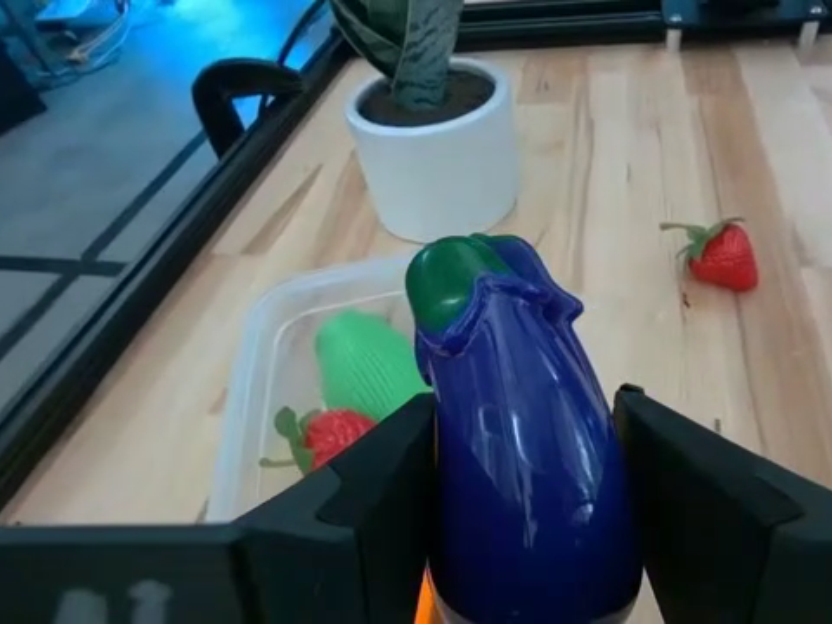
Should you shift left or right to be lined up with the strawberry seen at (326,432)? left
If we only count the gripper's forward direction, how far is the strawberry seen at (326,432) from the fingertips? 67 mm
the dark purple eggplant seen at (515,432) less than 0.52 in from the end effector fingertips no
